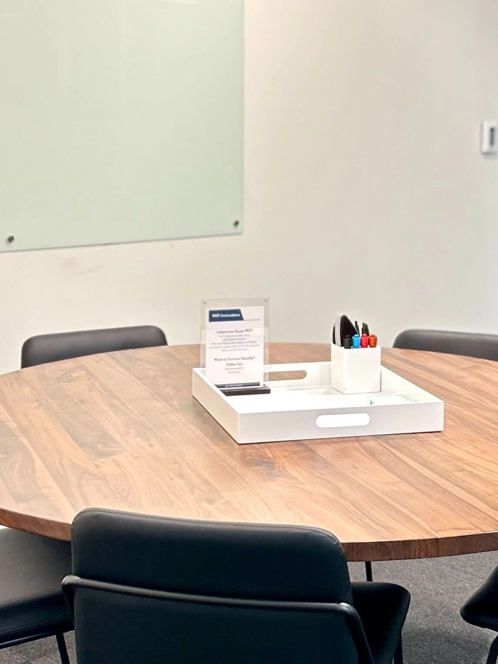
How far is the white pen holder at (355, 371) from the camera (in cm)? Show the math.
Opposite edges: (329, 368), (381, 368)
Actual span ≈ 11.0 cm
Span in the image = 381 - 329 = 52 px
Focal length ≈ 1160 px
Distance = focal length × actual span / span in the image = 1160 × 11.0 / 52 = 245.4 cm
